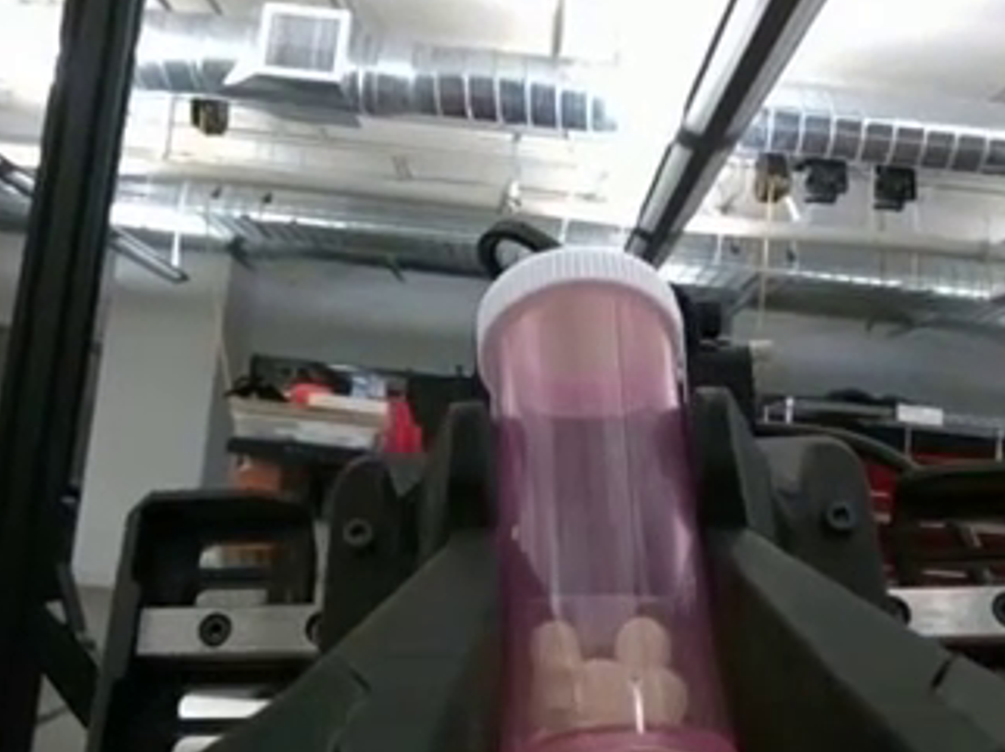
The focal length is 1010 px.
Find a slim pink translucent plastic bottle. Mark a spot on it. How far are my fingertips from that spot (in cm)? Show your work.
Where the fingertips would meet: at (600, 567), depth ≈ 10.9 cm
Slim pink translucent plastic bottle: at (616, 737), depth ≈ 8.7 cm
Forward = object depth - fingertip depth = 8.7 - 10.9 = -2.2 cm
Right of the fingertips ≈ -0.1 cm
Down from the fingertips ≈ 1.1 cm
Distance = √(forward² + right² + down²) = √((-2.2)² + (-0.1)² + 1.1²) = 2.5 cm
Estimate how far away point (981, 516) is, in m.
0.20
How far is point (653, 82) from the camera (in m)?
3.51
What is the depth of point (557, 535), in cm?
10.2
